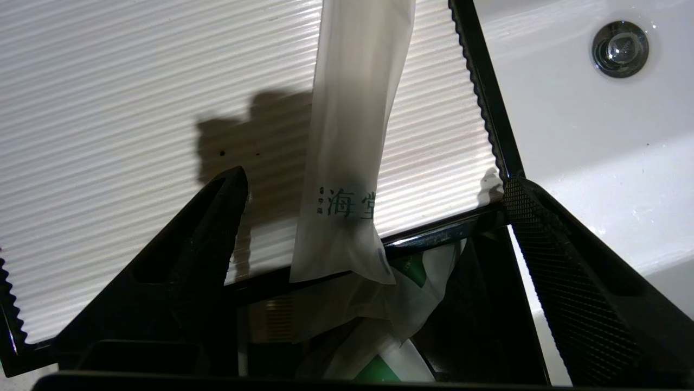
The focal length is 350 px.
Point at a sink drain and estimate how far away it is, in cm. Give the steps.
Position in the image: (620, 42)
Opposite edges: (592, 49), (648, 49)
Span in pixels = 648 - 592 = 56 px
Physical span ≈ 5.6 cm
Distance = focal length · physical span / span in pixels = 350 · 5.6 / 56 = 35.0 cm
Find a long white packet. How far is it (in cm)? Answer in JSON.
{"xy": [365, 25], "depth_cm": 14.0}
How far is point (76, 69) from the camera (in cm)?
13.9
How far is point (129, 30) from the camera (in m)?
0.140
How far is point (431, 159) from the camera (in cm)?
14.9
